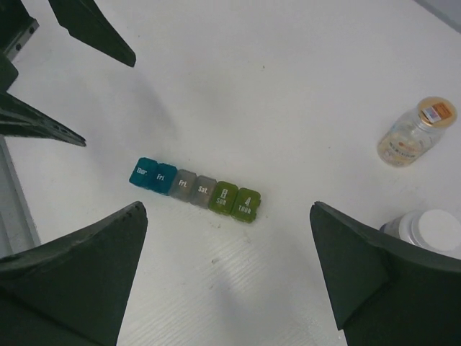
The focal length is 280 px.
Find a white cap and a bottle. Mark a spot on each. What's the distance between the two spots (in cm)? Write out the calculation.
White cap: pixel (439, 227), depth ~ 25.8 cm
Bottle: pixel (418, 130), depth ~ 30.3 cm
Offset across the image ~ 9.8 cm
Depth offset = 30.3 - 25.8 = 4.5 cm
Straight-line distance = sqrt(offset across the image**2 + depth offset**2) = sqrt(9.8**2 + 4.5**2) = 10.8 cm
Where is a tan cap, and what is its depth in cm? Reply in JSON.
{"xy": [437, 112], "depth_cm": 29.3}
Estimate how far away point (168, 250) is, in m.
0.357
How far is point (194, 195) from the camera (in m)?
0.357
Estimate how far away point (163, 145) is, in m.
0.413
